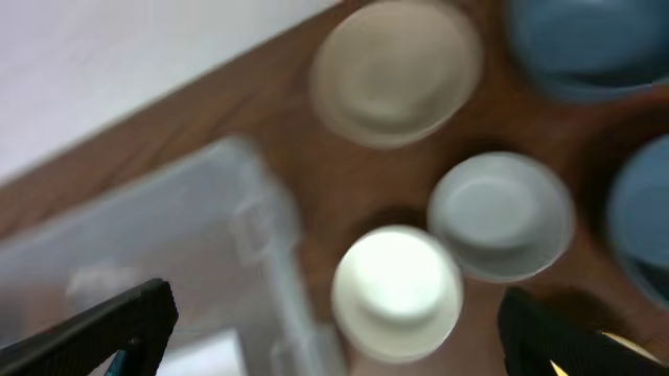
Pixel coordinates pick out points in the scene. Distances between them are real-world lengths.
Prompt: Let me check the distance from the spot at pixel (x=241, y=113) to the spot at pixel (x=381, y=128).
Response: Approx. 7.8 inches.

Prompt: Camera-to-spot at pixel (x=438, y=44) range?
Response: Approx. 15.3 inches.

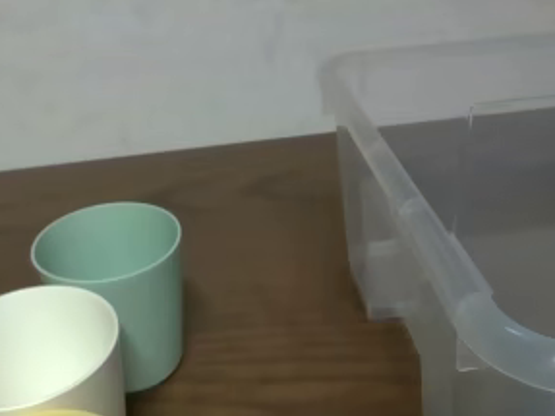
Prompt: Let me check the distance from the spot at pixel (x=374, y=167) to the spot at pixel (x=472, y=14).
Response: Approx. 15.2 inches.

Prompt: Camera-to-spot at pixel (x=296, y=415) range?
Response: Approx. 12.4 inches.

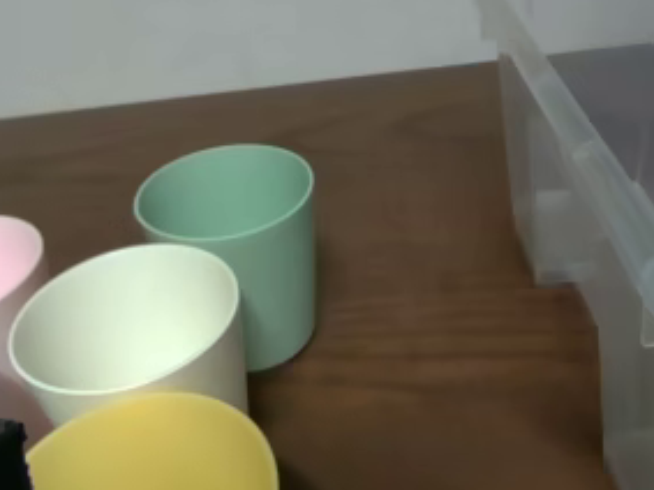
Prompt: Let me check the distance from the spot at pixel (x=5, y=181) to the spot at pixel (x=190, y=174).
Response: Approx. 9.3 inches.

Prompt: Camera-to-spot at pixel (x=331, y=144) range?
Response: Approx. 20.2 inches.

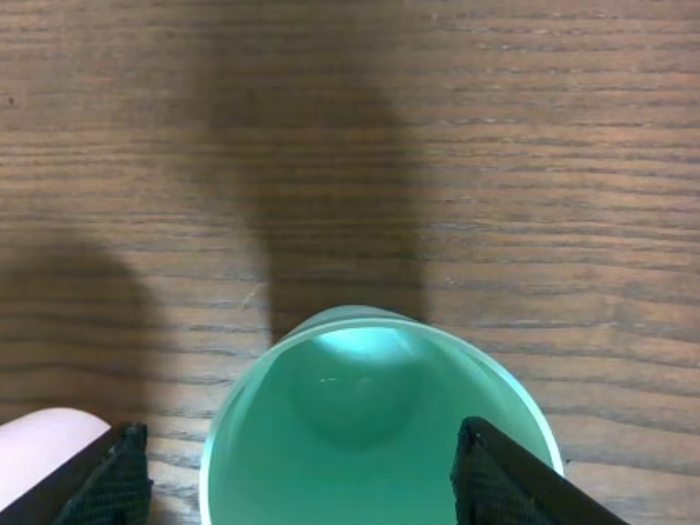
Prompt: Let me check the distance from the spot at pixel (x=34, y=220) to the spot at pixel (x=437, y=479).
Response: Approx. 6.5 inches.

Prompt: Camera-to-spot at pixel (x=34, y=220) range?
Response: Approx. 7.4 inches.

